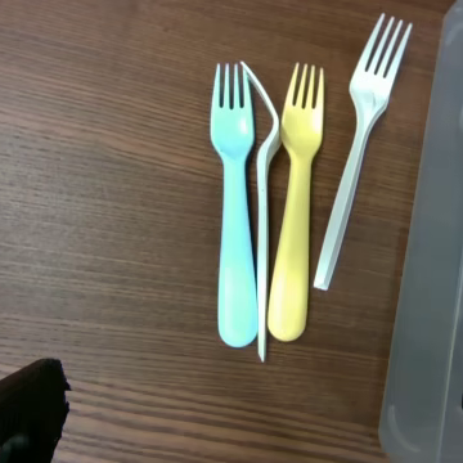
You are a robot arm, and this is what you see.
To shift the view from the thin white fork at 373,77 toward the blue fork at 233,121, should the camera pan right or left?
A: right B: left
B: left
If this image were projected onto a see-through screen, is the thin white fork at 373,77 on the left or right for viewers on the projector's side?
A: right B: left
A: right
